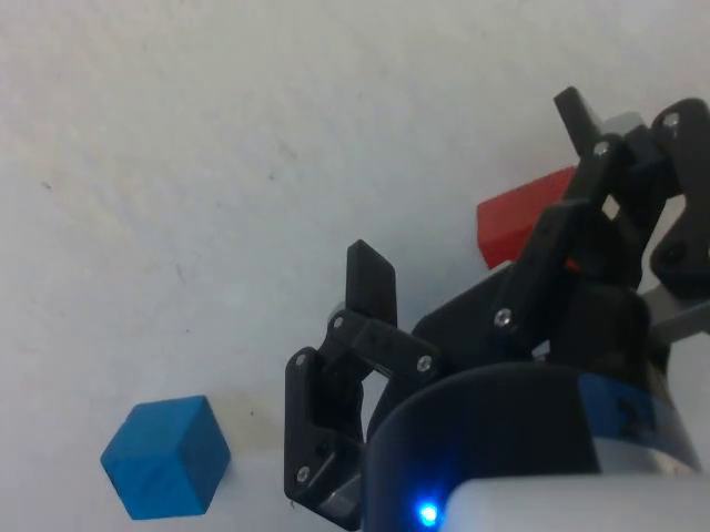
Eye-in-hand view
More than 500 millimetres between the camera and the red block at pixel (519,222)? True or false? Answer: false
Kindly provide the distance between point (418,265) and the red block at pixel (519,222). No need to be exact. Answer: 76 millimetres
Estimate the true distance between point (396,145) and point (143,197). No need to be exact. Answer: 138 millimetres
